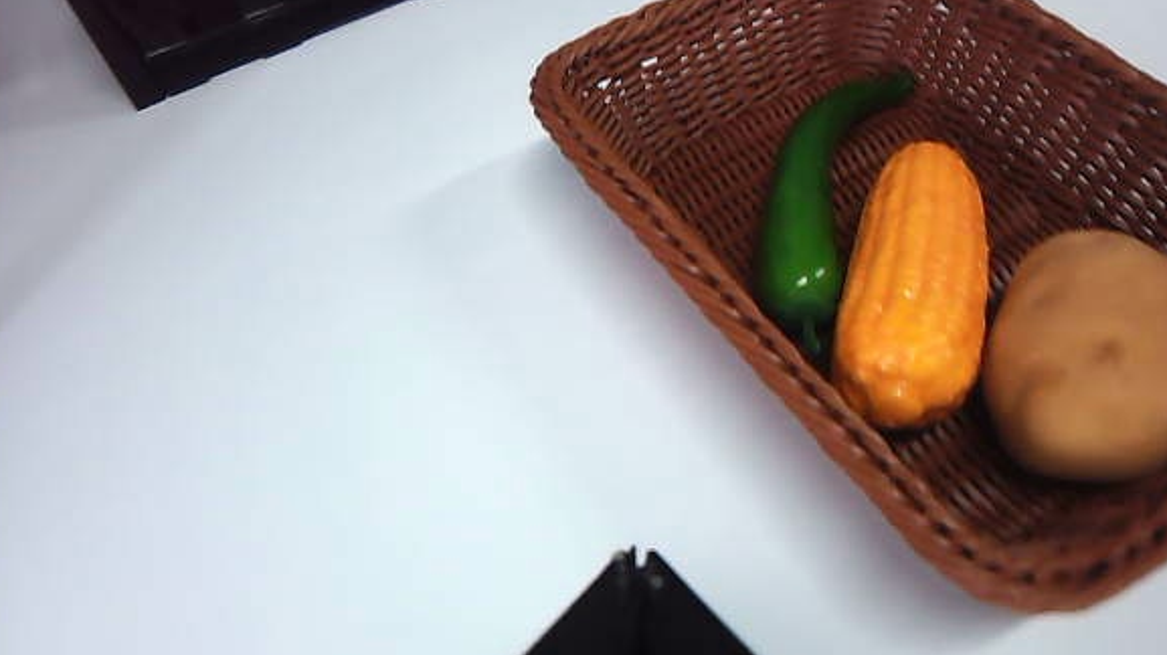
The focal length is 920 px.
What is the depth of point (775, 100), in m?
0.429
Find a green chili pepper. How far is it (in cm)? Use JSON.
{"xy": [810, 201], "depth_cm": 34.8}
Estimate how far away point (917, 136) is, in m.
0.408
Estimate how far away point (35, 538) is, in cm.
35.3
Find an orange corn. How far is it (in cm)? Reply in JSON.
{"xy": [917, 284], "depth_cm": 29.3}
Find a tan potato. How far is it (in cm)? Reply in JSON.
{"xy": [1099, 354], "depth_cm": 26.6}
